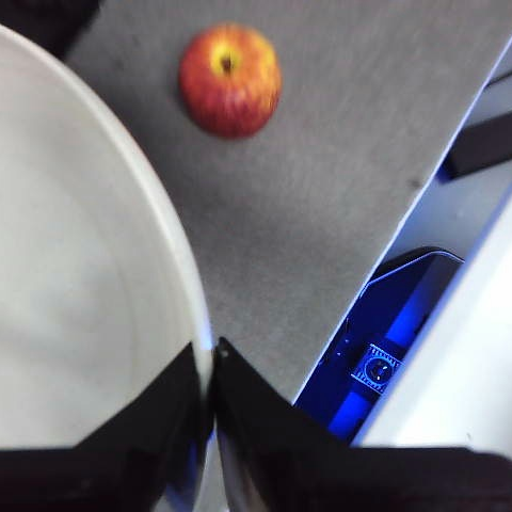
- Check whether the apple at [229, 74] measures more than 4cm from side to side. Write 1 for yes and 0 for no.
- 1
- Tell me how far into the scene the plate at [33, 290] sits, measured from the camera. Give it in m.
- Close to 0.181m.
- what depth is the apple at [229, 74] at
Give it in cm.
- I'd say 33.5cm.
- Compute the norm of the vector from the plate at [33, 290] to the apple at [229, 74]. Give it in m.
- I'd say 0.222m.
